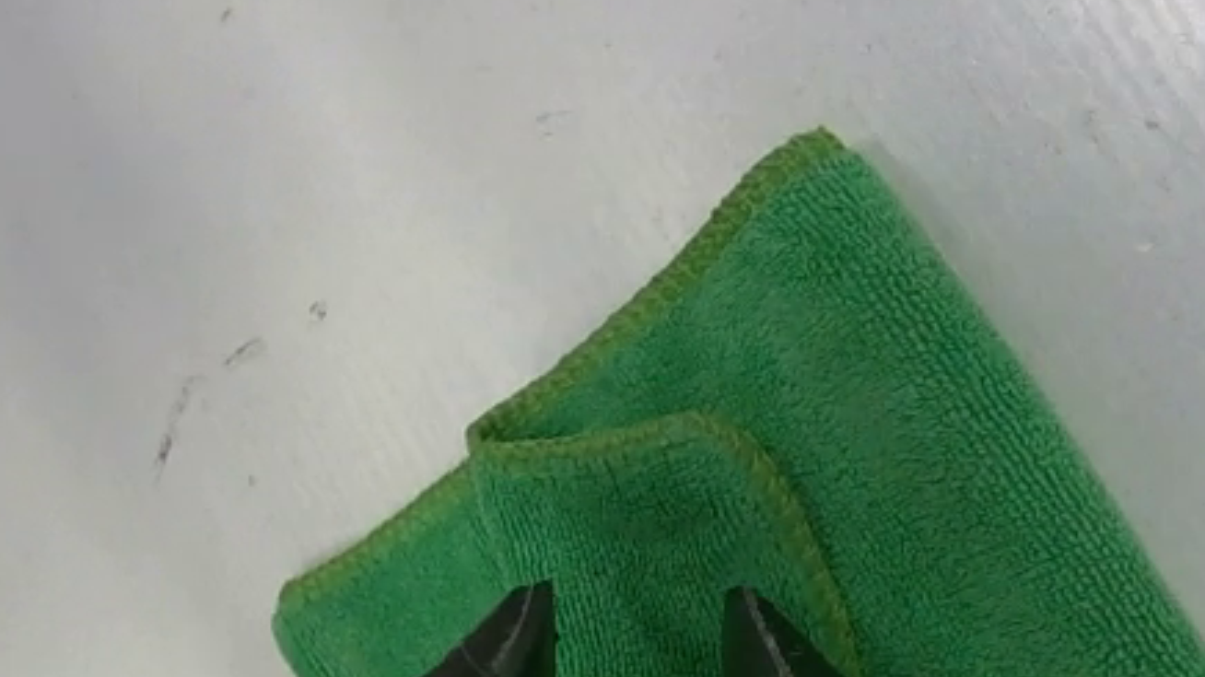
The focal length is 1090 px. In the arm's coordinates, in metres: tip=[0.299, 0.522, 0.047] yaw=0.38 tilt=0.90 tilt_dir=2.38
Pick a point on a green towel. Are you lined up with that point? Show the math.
Green towel: pixel (805, 424)
Where the gripper would land, going straight down: (696, 588)
Gap right in the picture ≈ 0.017 m
Gap up in the picture ≈ 0.026 m
Picture right, in the arm's axes = (cos(yaw), sin(yaw)) = (cos(0.38), sin(0.38)) = (0.929, 0.371)
Picture up, in the arm's axes = (-sin(yaw), cos(yaw)) = (-0.371, 0.929)
Move = gap right × picture right + gap up × picture up = 0.017 × (0.929, 0.371) + 0.026 × (-0.371, 0.929) = (0.006, 0.030) m
New position = tip + move = (0.299, 0.522) + (0.006, 0.030) = (0.305, 0.552) m
Length of the move = √(0.006² + 0.030²) = 0.031 m
Lined up (within 0.02 m)? 0.031 ≥ 0.02, so no
